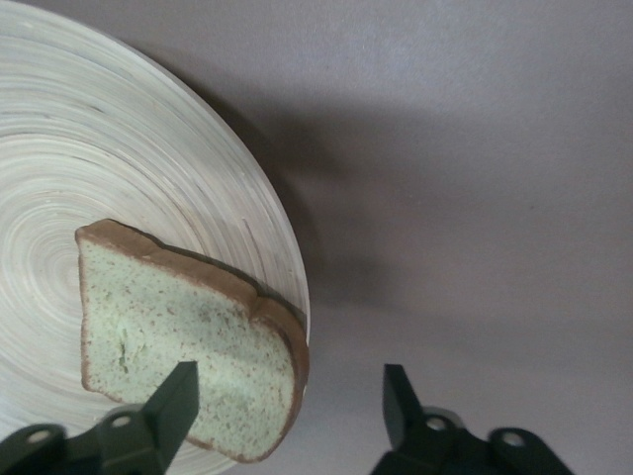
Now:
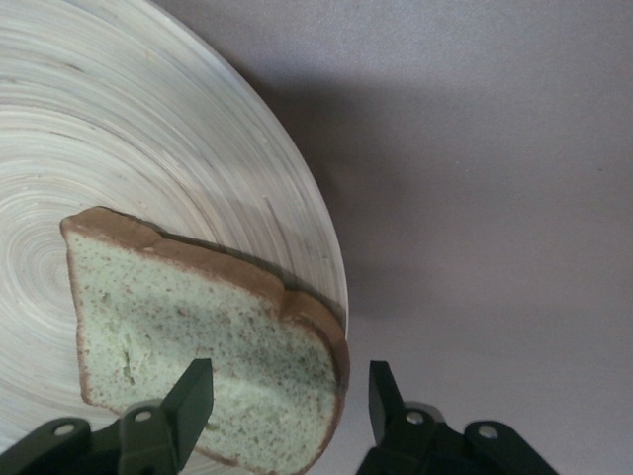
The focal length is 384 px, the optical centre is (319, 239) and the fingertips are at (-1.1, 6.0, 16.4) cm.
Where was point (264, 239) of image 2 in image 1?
[243, 253]
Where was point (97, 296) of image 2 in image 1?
[101, 294]
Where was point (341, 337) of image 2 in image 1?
[301, 338]
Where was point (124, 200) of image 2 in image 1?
[129, 215]
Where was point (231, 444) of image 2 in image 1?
[207, 429]
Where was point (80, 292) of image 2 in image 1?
[87, 290]
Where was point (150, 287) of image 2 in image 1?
[146, 289]
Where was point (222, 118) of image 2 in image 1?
[210, 154]
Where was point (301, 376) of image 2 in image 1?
[266, 369]
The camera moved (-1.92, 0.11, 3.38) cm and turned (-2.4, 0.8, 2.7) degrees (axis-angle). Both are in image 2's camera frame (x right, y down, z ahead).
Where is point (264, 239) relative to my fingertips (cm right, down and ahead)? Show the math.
Same point in image 1: (243, 253)
Lens distortion: small
With the camera's turn undone = (243, 253) rotated by (2.4, -0.8, -2.7) degrees = (238, 241)
Parallax in x = 238 - 264 = -26 px
Pixels from centre = 238 - 319 = -81 px
Depth = (focal length * move right - pixels from centre * move ahead) / parallax = (384 * (-1.92) - (-81) * 3.38) / (-26) = (-737.28 - (-273.78)) / (-26) = -463.5 / (-26) = 17.8 cm
Right of the camera = (x - centre x) * depth / focal length = (264 - 319) * 17.8 / 384 = -2.5 cm
Down from the camera = (y - centre y) * depth / focal length = (239 - 239) * 17.8 / 384 = 0.0 cm
Offset = (right, down, depth) - fingertips = (-2.5, 0.0, 17.8) - (-1.1, 6.0, 16.4) = (-1.4, -6.0, 1.4) cm
Between the fingers? no
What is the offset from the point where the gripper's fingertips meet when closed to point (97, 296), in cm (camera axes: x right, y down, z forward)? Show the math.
Same point in image 1: (101, 294)
Lens distortion: small
With the camera's turn undone = (101, 294) rotated by (2.4, -0.8, -2.7) degrees = (98, 288)
Parallax in y = 288 - 296 = -8 px, too small to triangulate
Depth ~ 17.9 cm
Right of the camera = (x - centre x) * depth / focal length = (97 - 319) * 17.9 / 384 = -10.3 cm
Down from the camera = (y - centre y) * depth / focal length = (296 - 239) * 17.9 / 384 = 2.7 cm
Offset = (right, down, depth) - fingertips = (-10.3, 2.7, 17.9) - (-1.1, 6.0, 16.4) = (-9.2, -3.3, 1.5) cm
Between the fingers? no
